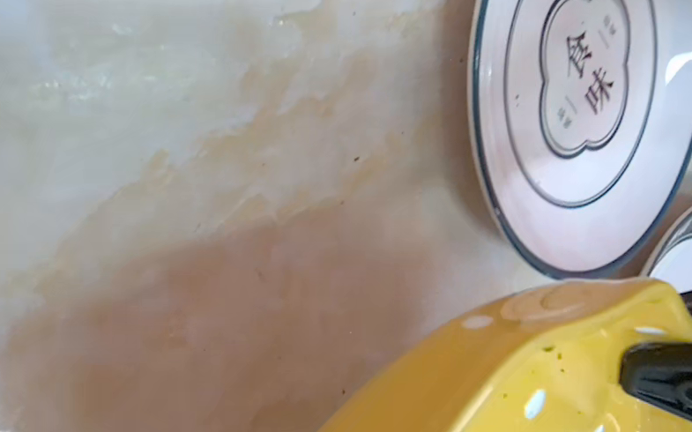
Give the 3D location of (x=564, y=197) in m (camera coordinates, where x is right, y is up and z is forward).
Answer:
(0.103, 0.010, 0.304)

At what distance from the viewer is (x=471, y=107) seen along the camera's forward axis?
0.753 ft

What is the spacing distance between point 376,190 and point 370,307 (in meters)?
0.04

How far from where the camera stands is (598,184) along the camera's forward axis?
0.32m

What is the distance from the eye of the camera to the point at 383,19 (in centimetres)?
21.4

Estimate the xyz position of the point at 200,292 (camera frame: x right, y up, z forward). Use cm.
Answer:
(-4.7, -2.2, 18.5)

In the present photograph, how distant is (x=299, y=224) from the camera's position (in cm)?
20.5

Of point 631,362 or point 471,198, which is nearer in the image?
point 631,362

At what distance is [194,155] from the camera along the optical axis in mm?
176

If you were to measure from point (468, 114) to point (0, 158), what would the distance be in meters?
0.16

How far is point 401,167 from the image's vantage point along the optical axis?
0.23m

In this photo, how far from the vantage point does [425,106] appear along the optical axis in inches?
9.26

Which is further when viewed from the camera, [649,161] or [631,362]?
[649,161]

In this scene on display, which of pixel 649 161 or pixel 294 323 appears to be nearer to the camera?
pixel 294 323

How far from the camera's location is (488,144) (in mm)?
250

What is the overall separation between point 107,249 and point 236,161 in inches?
1.87

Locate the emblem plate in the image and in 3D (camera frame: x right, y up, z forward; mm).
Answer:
(590, 52), at (114, 74, 298)

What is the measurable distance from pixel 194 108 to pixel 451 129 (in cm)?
11.4
